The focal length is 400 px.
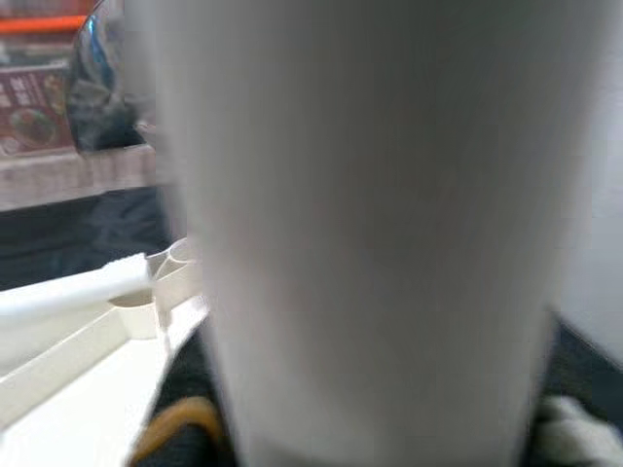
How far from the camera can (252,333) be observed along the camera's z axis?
0.198 ft

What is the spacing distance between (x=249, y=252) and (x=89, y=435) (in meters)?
0.248

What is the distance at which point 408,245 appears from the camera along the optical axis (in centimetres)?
5.0

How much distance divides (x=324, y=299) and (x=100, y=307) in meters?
0.302

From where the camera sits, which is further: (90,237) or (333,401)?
(90,237)

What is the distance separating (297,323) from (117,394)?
0.255 metres

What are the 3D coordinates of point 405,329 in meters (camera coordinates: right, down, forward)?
(0.013, 0.014, 0.054)

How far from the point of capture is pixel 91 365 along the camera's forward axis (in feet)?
0.899

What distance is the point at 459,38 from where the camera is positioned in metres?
0.041

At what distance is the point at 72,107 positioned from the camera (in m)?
0.850

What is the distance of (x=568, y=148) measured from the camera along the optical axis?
0.049 m

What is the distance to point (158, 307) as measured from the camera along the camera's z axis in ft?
0.975

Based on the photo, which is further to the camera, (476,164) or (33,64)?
(33,64)

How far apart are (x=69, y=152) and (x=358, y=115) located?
3.350 feet

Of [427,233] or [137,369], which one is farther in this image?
[137,369]

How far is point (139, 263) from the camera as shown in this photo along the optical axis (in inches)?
12.87

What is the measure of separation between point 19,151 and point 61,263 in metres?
0.628

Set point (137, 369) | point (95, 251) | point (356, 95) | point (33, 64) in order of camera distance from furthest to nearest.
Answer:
point (33, 64)
point (95, 251)
point (137, 369)
point (356, 95)

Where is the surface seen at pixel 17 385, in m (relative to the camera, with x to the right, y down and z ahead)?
(-0.185, 0.099, 0.251)

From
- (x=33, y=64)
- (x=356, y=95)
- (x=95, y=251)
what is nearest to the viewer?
(x=356, y=95)

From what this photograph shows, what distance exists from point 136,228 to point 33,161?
56.6cm

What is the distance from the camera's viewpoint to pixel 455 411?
0.200ft

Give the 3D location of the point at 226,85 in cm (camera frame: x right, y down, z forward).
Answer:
(-1.0, -1.7, 4.7)
